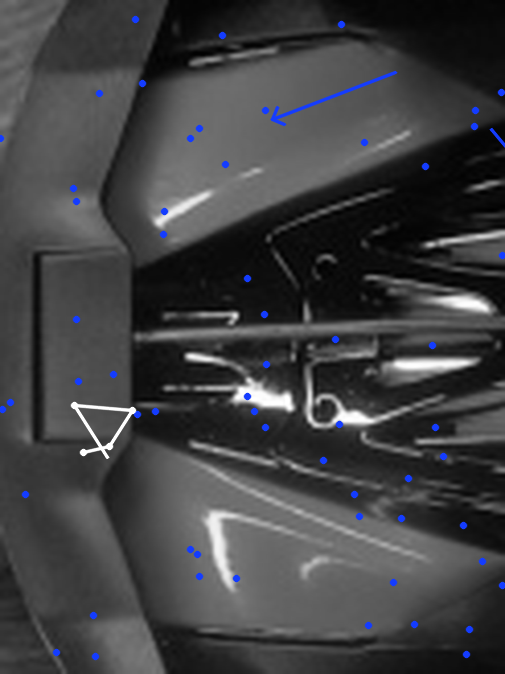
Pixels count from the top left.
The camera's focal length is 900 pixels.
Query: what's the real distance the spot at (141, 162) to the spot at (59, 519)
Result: 1.2 inches
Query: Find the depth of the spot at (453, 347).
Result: 2.9 inches
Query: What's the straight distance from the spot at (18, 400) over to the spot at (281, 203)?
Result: 1.1 inches
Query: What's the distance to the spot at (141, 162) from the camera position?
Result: 3.0 inches
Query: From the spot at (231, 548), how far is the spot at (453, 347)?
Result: 1.0 inches
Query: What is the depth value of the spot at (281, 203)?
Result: 3.0 inches
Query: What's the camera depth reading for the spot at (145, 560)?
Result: 2.9 inches
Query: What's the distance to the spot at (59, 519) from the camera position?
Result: 2.9 inches
